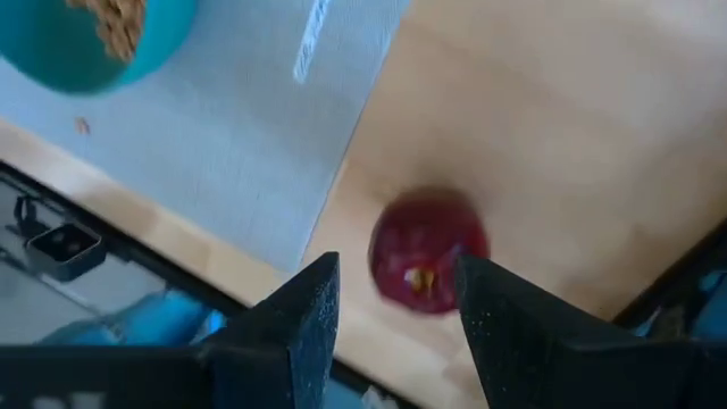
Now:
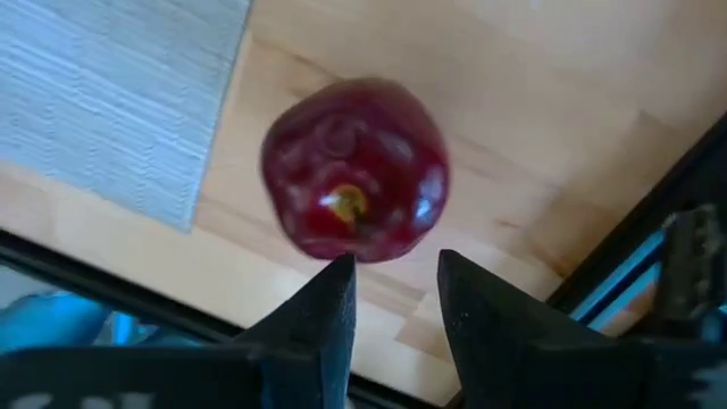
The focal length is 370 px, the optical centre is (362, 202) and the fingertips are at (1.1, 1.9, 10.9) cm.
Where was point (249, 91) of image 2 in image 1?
[344, 193]
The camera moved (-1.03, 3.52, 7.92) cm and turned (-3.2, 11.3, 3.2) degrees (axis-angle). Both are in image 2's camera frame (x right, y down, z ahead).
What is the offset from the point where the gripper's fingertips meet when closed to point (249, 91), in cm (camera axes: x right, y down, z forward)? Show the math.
Same point in image 1: (344, 193)
Lens distortion: small
Without the rotation = (344, 193) rotated by (3.2, -11.3, -3.2) degrees = (268, 175)
Shift in y = 175 - 91 = 84 px
Pixels from centre = 175 - 202 = -27 px
Depth = (focal length · move down - pixels from centre · move ahead) / shift = (370 · 3.52 - (-27) · 7.92) / 84 = (1302.4 - (-213.84)) / 84 = 1516.24 / 84 = 18.1 cm
Right of the camera = (x - centre x) · depth / focal length = (249 - 362) · 18.1 / 370 = -5.5 cm
Down from the camera = (y - centre y) · depth / focal length = (91 - 202) · 18.1 / 370 = -5.4 cm
Offset = (right, down, depth) - fingertips = (-5.5, -5.4, 18.1) - (1.1, 1.9, 10.9) = (-6.6, -7.3, 7.2) cm
Between the fingers? no
